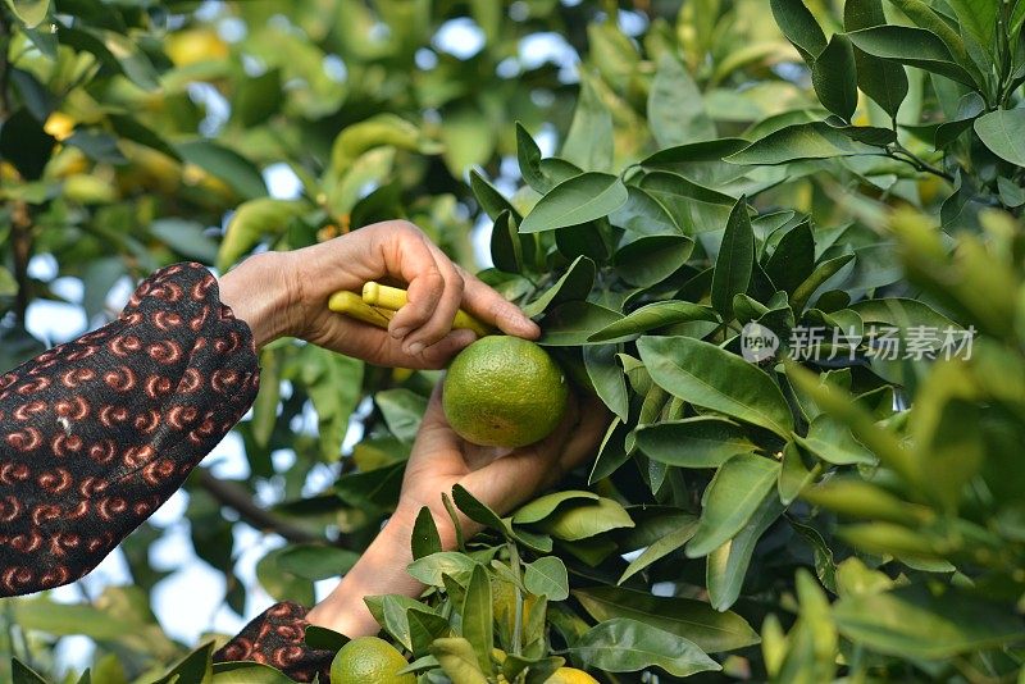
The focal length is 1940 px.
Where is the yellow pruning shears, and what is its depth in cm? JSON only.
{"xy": [388, 305], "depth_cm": 99.6}
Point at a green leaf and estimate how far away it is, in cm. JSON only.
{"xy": [670, 616], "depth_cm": 95.3}
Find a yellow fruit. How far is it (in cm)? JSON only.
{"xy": [504, 392], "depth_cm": 96.1}
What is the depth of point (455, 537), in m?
1.01
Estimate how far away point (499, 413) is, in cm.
96.7
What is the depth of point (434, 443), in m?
1.04
